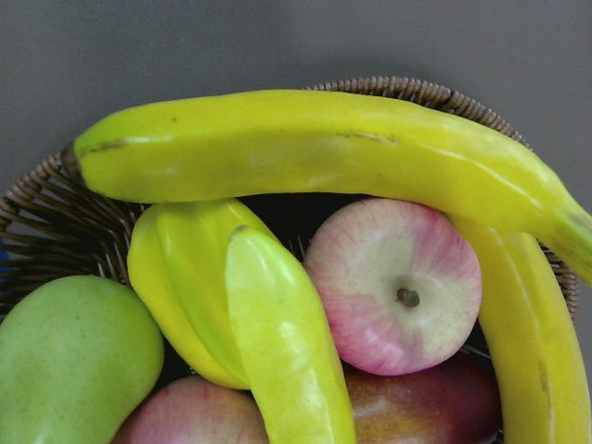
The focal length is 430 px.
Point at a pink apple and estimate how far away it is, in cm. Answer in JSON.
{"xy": [394, 287], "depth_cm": 17.8}
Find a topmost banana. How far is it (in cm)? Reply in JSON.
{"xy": [324, 153], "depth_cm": 16.4}
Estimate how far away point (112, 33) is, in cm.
21.9
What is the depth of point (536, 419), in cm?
19.6
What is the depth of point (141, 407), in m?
0.190
